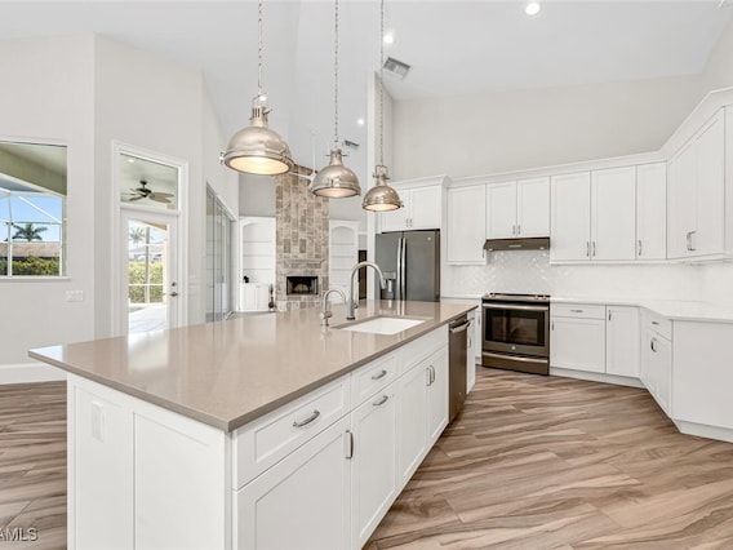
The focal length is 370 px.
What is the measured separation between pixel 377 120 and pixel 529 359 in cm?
379

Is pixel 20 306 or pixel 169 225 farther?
pixel 169 225

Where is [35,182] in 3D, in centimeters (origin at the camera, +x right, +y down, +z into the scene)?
(-355, -99, 395)

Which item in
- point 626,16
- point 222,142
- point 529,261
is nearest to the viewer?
point 626,16

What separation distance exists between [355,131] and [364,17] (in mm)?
3367

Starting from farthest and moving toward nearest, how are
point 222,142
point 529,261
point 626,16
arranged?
point 222,142 → point 529,261 → point 626,16

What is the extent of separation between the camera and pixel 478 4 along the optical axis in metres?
3.79

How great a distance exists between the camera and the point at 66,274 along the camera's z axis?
3.92 m

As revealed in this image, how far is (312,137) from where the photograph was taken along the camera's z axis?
8156 millimetres

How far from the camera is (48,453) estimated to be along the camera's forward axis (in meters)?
2.40

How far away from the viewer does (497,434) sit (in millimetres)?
2805

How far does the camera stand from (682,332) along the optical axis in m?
2.87

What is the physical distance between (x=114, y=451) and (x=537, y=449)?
2.51 meters

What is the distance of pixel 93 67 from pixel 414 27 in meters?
3.47

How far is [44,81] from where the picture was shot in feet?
12.6

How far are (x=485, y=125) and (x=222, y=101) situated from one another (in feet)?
13.5

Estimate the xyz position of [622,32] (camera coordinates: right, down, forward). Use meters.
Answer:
(2.75, -2.60, 4.04)

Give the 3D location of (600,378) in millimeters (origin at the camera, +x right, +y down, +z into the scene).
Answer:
(2609, 1158, 4193)

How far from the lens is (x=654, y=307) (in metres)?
3.50

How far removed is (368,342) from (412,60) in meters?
4.42

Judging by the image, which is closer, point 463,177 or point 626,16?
point 626,16

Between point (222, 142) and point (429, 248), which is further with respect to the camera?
point (222, 142)

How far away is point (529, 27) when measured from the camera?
410 centimetres
